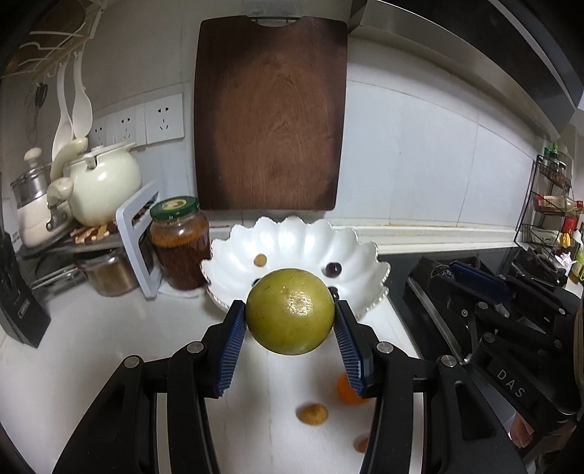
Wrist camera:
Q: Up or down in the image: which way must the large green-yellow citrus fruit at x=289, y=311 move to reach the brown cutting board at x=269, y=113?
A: Up
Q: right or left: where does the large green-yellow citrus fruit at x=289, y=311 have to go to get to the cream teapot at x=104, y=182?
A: Left
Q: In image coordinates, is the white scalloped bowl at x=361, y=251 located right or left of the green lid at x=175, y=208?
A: Right
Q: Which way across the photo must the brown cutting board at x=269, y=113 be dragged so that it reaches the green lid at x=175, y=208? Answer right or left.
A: Left
